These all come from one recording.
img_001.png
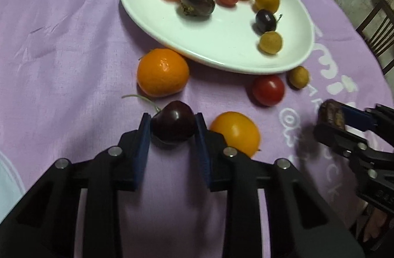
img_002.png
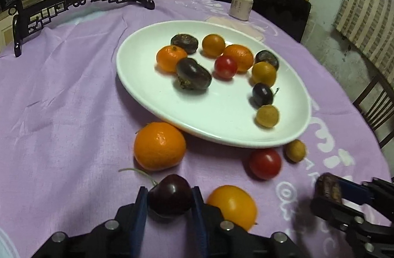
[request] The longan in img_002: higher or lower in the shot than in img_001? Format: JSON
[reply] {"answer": "lower"}
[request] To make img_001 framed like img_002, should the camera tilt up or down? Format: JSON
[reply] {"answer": "up"}
